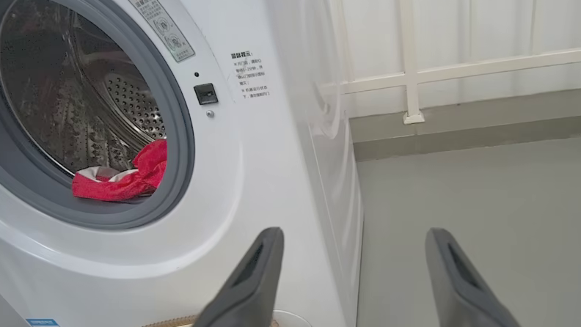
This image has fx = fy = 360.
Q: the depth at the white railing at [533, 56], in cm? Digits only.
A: 116.8
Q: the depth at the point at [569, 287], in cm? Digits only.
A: 58.1
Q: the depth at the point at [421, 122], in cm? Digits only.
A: 128.6
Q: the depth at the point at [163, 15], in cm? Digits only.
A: 40.8
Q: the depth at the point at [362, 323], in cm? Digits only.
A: 64.1
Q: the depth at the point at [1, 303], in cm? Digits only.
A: 101.3
